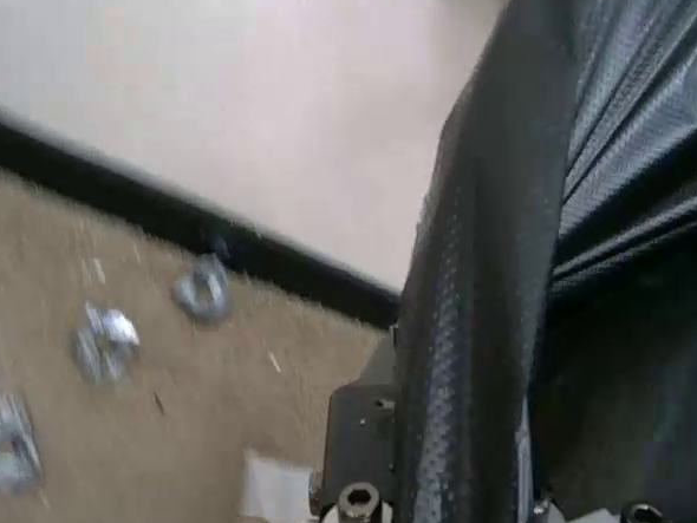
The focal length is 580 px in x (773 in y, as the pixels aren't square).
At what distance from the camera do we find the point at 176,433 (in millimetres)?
524

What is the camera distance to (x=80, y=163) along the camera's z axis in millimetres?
560

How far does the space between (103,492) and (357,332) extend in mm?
309

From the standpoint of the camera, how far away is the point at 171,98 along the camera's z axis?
1.723 feet

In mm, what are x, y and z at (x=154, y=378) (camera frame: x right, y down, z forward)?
(-179, 83, 540)

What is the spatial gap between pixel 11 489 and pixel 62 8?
28.5cm

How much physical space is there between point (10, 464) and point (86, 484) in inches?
2.24

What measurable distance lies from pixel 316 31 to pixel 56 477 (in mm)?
341

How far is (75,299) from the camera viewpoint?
54.2 centimetres

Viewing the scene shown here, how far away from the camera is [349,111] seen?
52.7 cm

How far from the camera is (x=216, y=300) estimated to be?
0.609 meters

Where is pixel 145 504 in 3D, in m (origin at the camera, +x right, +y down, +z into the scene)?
(-0.170, 0.154, 0.483)

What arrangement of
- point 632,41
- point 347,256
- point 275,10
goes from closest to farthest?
1. point 632,41
2. point 275,10
3. point 347,256

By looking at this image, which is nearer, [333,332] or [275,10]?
[275,10]

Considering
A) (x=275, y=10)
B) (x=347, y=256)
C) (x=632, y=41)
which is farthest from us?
(x=347, y=256)

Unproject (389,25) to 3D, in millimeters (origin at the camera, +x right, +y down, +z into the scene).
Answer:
(34, -141, 479)

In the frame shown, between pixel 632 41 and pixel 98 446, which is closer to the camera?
pixel 632 41

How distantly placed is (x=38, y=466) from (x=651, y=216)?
46.3 cm

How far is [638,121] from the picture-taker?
16.3 cm

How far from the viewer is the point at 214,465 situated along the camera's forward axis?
20.72 inches

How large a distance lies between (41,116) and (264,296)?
0.246 metres

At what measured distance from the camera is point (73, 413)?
493mm

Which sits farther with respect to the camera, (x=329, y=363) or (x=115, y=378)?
(x=329, y=363)
